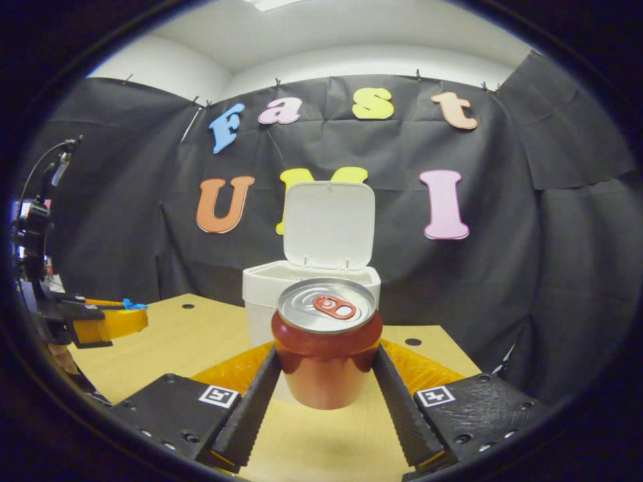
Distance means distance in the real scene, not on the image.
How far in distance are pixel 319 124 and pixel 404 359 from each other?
3.314ft

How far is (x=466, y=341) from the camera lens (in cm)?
61.1

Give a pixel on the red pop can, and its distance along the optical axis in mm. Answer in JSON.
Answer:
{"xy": [326, 351], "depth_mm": 90}

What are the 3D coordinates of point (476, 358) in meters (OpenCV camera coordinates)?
(0.650, 0.556, 0.578)

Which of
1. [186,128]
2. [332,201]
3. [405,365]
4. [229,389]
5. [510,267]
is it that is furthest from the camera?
[186,128]

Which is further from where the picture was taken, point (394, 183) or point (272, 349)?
point (394, 183)

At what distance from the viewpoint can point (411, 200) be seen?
703 mm

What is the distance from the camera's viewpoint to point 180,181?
935 millimetres

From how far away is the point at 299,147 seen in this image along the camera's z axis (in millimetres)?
848

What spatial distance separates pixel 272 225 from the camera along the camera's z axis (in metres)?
0.846

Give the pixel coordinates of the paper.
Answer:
(132,305)

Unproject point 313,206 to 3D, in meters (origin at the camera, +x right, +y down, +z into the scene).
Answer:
(-0.016, -0.083, 0.446)

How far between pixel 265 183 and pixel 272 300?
73.3 centimetres

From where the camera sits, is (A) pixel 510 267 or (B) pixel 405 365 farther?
(A) pixel 510 267

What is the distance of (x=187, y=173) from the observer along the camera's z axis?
93.9 cm

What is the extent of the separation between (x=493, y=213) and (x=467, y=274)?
28.1cm

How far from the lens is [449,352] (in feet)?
1.499

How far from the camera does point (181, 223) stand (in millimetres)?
914

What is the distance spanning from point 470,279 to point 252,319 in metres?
0.729
